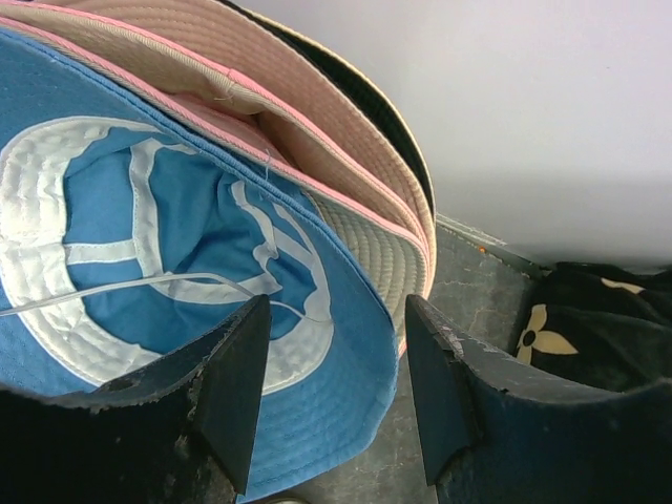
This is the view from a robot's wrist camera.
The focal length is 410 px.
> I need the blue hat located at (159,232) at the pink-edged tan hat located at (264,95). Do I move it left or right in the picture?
Right.
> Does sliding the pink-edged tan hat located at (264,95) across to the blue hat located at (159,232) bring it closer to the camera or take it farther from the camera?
Farther.
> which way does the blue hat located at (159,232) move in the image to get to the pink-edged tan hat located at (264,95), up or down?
Up.
